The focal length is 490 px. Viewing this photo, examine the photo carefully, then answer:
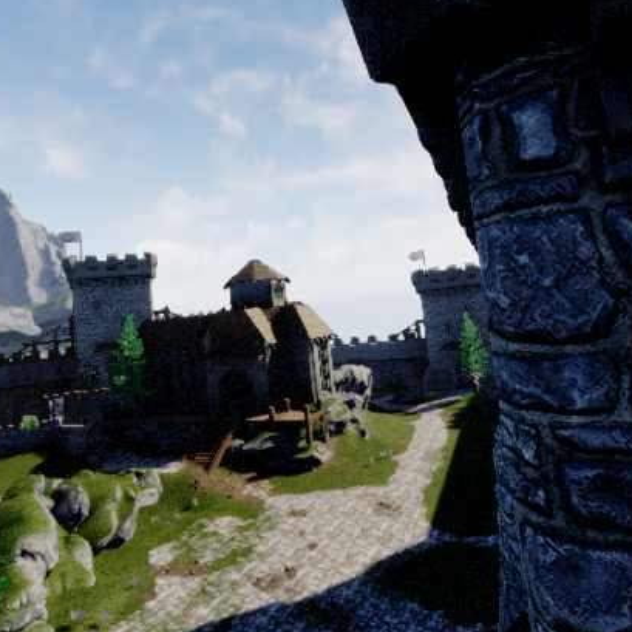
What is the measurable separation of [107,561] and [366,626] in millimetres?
14649

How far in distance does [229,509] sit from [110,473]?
10.4 metres

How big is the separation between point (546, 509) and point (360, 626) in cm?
2061

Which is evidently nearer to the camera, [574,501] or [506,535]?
[574,501]

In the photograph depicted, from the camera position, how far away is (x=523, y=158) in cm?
297

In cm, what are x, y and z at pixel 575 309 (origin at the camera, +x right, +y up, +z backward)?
(149, 5, -290)

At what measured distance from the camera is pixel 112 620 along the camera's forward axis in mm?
22030

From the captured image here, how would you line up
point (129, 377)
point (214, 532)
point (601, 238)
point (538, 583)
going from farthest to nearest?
point (129, 377) → point (214, 532) → point (538, 583) → point (601, 238)

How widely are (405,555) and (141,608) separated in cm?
1238

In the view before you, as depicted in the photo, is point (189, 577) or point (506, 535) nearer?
point (506, 535)

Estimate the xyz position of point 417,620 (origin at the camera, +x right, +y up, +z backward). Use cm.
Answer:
(398, -1180, -2096)

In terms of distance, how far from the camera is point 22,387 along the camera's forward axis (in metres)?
62.9

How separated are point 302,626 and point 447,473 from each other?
18598 millimetres

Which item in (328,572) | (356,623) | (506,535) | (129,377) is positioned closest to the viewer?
(506,535)

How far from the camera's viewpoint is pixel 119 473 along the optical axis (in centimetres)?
3583

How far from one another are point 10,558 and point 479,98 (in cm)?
2611

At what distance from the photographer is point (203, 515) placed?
32.5 meters

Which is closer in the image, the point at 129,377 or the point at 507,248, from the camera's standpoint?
the point at 507,248

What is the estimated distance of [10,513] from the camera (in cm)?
2550

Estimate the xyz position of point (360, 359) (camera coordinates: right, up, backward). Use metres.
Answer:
(7.04, -6.44, -80.10)

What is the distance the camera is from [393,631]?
20.4 meters

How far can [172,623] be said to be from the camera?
21.6m

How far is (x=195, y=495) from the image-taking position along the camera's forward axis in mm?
34549
